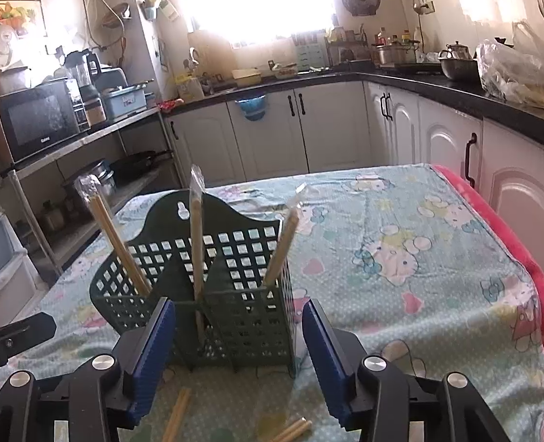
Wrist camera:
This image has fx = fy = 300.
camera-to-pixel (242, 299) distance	21.5cm.
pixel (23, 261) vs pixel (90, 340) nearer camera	Pixel (90, 340).
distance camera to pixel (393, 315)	28.7cm.
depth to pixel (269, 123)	172.1cm.
